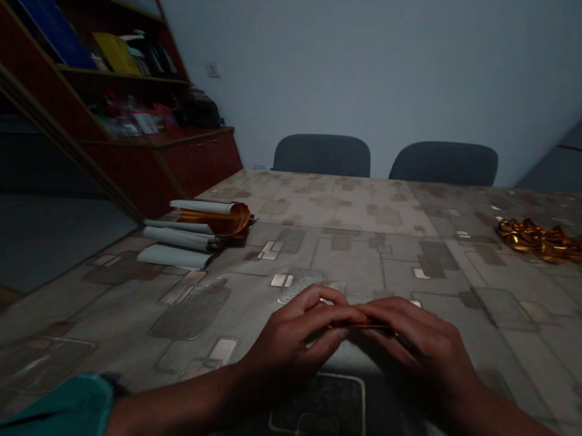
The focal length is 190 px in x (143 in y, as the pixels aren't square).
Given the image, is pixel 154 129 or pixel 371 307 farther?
pixel 154 129

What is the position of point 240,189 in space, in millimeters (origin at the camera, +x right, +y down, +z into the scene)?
(-153, -121, 647)

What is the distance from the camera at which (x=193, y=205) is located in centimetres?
41.9

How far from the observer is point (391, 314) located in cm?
16.5

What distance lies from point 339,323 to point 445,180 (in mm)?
753

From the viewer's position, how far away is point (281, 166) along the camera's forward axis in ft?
2.62

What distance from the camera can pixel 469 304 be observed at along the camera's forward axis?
243mm

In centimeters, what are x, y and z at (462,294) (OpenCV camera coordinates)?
(27.1, 16.4, 25.8)

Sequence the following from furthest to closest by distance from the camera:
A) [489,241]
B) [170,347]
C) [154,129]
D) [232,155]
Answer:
[232,155], [154,129], [489,241], [170,347]

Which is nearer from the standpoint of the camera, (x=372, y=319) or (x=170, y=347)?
(x=372, y=319)

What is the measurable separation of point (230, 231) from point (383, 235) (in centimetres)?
32.7

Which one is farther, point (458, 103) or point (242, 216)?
point (458, 103)

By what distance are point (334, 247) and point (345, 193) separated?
0.29m

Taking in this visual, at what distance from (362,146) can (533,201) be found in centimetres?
64.1

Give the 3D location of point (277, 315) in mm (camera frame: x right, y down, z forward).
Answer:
(-11, 124, 192)

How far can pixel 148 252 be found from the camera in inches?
15.58

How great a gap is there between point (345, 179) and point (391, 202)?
0.776 ft

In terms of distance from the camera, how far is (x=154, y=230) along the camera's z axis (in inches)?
15.31

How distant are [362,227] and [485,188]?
0.59m

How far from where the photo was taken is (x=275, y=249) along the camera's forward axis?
1.273 feet

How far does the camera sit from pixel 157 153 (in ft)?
3.98

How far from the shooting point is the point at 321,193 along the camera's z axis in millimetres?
592

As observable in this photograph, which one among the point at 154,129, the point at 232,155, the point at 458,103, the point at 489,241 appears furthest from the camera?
the point at 232,155
